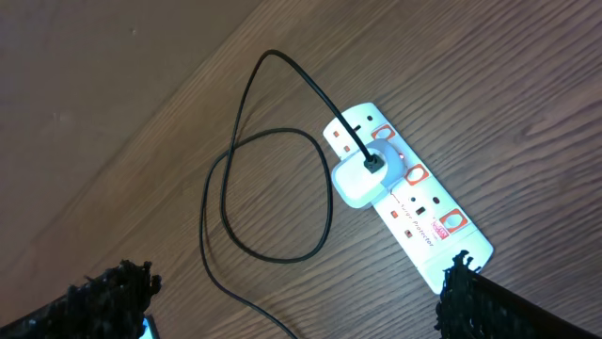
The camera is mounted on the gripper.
how far left or right do the fingers have to go to be in line with the long white power strip
(Unit: centimetres) Round it.
Right 12cm.
Tell me how much farther the gripper must advance to line up with the long white power strip. (Unit: centimetres) Round it.
Approximately 16cm.
